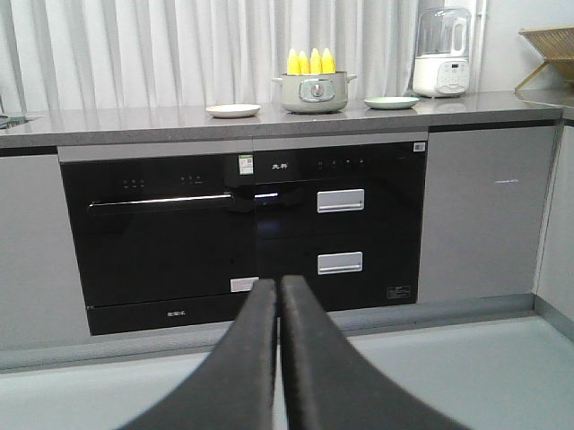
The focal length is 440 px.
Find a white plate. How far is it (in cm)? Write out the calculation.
Pixel: (234, 111)
Edges: (206, 111), (258, 111)
Apparent size = 258 − 206 = 52 px
True size ≈ 17.9 cm
Distance = focal length × true size ÷ apparent size = 440 × 17.9 ÷ 52 = 151.5 cm
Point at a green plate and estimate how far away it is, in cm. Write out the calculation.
Pixel: (392, 102)
Edges: (365, 103), (416, 103)
Apparent size = 416 − 365 = 51 px
True size ≈ 17.8 cm
Distance = focal length × true size ÷ apparent size = 440 × 17.8 ÷ 51 = 153.6 cm
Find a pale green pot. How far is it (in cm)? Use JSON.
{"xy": [311, 94], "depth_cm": 149.7}
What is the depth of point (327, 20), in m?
1.925
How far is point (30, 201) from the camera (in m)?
1.374
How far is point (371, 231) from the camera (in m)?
1.577
